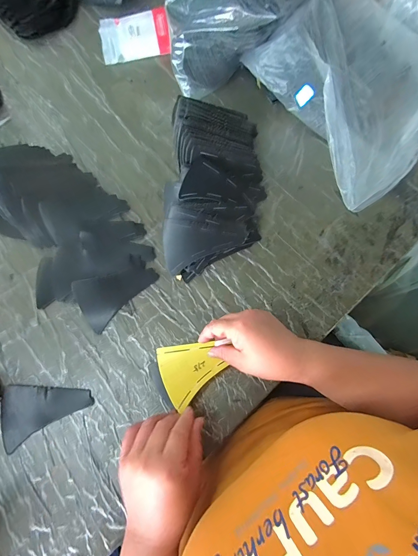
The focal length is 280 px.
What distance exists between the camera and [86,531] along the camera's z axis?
0.33m

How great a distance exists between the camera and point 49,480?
354mm

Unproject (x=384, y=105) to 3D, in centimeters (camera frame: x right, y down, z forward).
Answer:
(26.4, -26.0, 42.3)

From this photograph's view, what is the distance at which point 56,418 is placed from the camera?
1.231ft

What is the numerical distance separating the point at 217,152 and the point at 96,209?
0.22 metres

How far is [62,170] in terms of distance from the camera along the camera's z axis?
46.0cm

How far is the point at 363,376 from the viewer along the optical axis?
0.32 metres

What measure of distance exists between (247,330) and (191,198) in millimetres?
219

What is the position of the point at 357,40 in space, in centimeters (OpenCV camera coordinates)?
(22.8, -36.4, 42.9)

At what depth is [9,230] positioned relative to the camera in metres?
0.46

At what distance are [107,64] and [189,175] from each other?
0.34 m

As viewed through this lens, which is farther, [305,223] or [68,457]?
[305,223]

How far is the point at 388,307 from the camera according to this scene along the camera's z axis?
2.589 ft

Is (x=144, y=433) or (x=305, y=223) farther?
(x=305, y=223)

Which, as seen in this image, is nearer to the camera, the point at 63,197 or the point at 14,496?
the point at 14,496

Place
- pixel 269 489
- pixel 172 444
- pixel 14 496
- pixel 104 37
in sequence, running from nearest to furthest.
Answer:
pixel 269 489
pixel 172 444
pixel 14 496
pixel 104 37

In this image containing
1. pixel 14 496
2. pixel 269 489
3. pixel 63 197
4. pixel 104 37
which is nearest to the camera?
pixel 269 489

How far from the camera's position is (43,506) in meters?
0.34

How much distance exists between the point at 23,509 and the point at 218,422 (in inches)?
10.45

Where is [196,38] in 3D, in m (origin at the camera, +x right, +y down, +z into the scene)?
(-0.022, -0.408, 0.471)

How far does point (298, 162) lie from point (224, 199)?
6.62 inches

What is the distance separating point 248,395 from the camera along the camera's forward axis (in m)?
0.38

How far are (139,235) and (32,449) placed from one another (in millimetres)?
336
